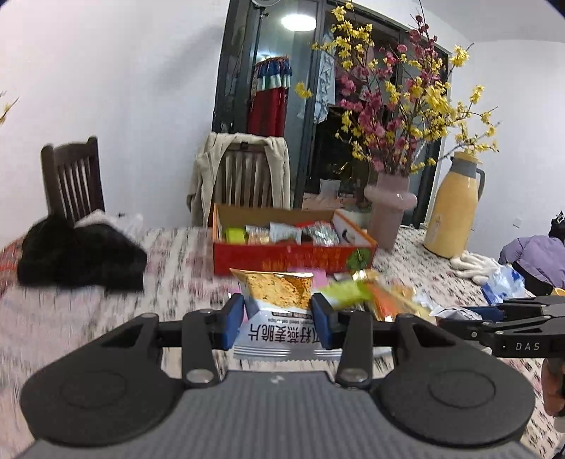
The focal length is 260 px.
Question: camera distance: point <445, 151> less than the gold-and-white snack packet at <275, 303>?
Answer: no

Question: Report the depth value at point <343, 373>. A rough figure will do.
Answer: That's 6 centimeters.

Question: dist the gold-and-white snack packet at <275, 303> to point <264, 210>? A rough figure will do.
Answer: Straight line: 55 centimeters.

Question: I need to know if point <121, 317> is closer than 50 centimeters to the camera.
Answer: yes

